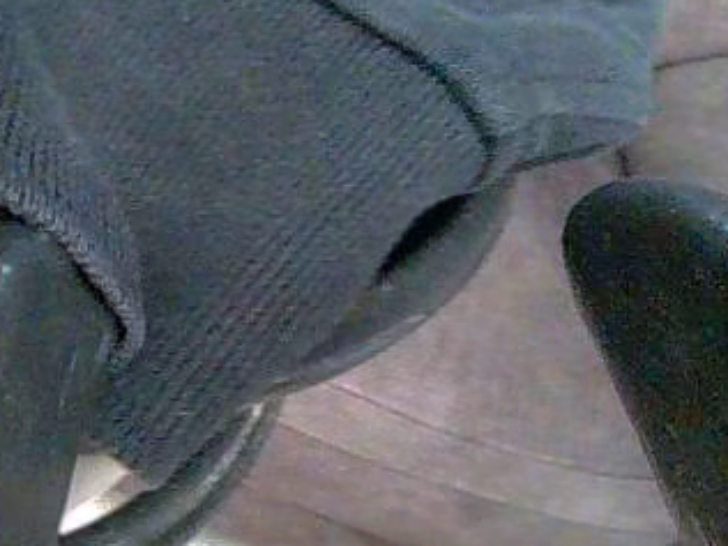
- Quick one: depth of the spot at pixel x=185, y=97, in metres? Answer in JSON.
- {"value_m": 0.105}
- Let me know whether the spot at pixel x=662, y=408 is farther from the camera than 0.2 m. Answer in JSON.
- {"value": false}
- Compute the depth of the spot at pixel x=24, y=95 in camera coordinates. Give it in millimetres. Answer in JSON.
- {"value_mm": 84}
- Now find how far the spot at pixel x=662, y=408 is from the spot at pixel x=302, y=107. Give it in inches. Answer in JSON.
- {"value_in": 2.0}
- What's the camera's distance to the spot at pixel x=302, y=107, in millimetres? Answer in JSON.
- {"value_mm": 111}
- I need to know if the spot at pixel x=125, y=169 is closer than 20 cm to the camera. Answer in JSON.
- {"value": true}
